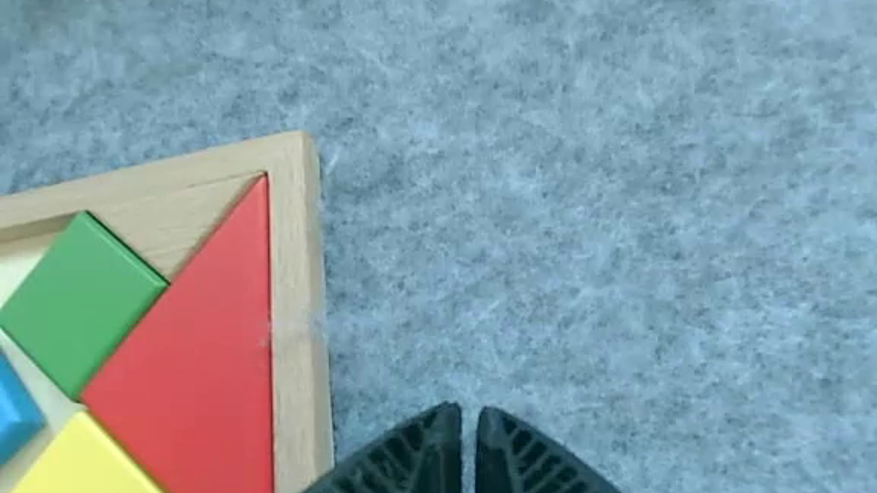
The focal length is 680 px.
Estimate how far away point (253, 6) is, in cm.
19.6
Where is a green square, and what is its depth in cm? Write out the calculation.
Pixel: (89, 289)
Edge pixels: (33, 360), (124, 246)
Size in pixels = √((124 - 33)² + (360 - 246)²) = 146 px
Physical size ≈ 3.5 cm
Depth = focal length × physical size / size in pixels = 680 × 3.5 / 146 = 16.3 cm
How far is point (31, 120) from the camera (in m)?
0.203
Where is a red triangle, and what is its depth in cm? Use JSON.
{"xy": [180, 393], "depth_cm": 15.9}
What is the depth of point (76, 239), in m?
0.175
